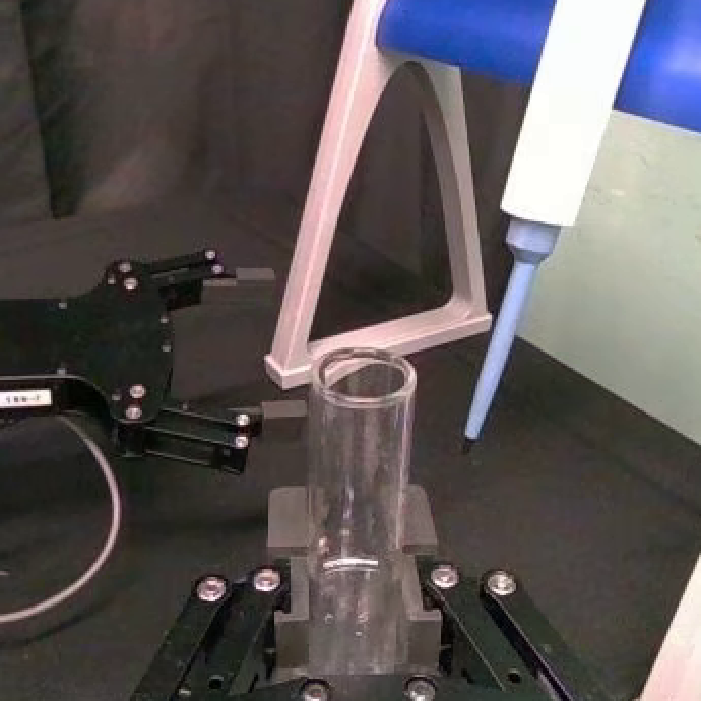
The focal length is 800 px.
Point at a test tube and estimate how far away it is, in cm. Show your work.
Pixel: (362, 387)
Opposite edges: (309, 509), (403, 513)
Span in the image = √((403 − 309)² + (513 − 509)²) = 94 px
Physical span ≈ 1.6 cm
Depth = focal length × physical span ÷ span in the image = 800 × 1.6 ÷ 94 = 13.6 cm
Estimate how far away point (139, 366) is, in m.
0.323
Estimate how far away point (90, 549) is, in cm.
37.7
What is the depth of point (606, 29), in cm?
28.1
